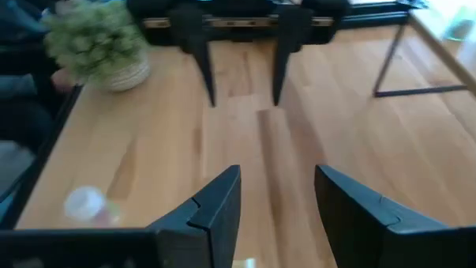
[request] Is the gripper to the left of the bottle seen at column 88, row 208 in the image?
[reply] no
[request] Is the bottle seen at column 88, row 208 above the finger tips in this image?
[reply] no
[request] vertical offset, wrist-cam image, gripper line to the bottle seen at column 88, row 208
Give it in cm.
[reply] 11.4 cm down
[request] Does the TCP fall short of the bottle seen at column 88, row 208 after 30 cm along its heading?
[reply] no
